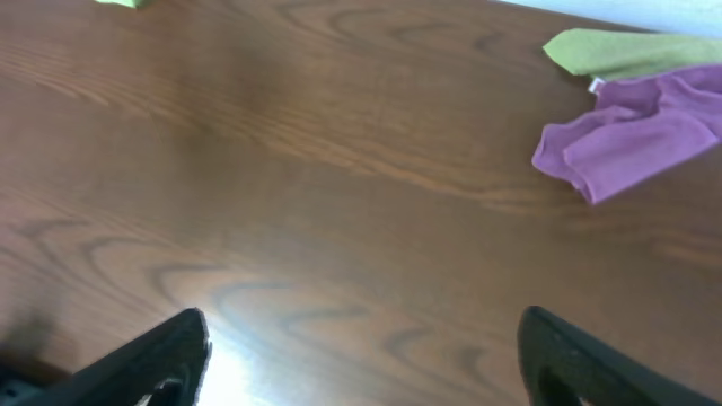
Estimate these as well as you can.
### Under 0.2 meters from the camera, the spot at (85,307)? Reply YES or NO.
NO

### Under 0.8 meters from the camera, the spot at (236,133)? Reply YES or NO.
YES

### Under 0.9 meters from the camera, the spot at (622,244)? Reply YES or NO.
YES

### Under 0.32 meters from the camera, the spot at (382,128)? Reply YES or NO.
NO

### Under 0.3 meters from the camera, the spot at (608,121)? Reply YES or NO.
NO

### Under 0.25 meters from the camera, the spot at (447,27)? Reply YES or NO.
NO

